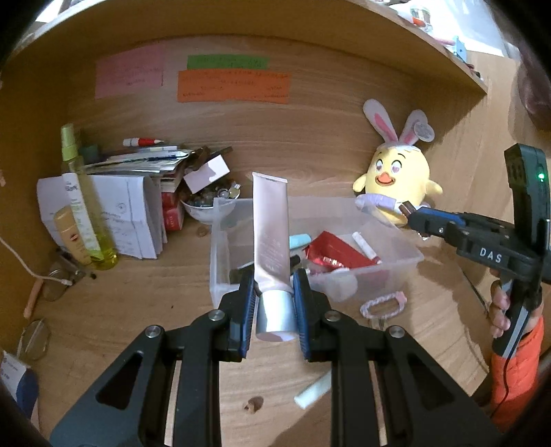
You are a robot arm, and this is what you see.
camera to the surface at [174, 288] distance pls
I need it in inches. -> 9.7 inches
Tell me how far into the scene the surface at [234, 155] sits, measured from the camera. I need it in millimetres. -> 390 millimetres
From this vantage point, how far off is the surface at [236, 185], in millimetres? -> 368 millimetres
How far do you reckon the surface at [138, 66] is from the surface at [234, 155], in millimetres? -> 268 millimetres
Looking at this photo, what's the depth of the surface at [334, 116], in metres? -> 0.389 metres
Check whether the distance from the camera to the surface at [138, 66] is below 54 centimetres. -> Yes
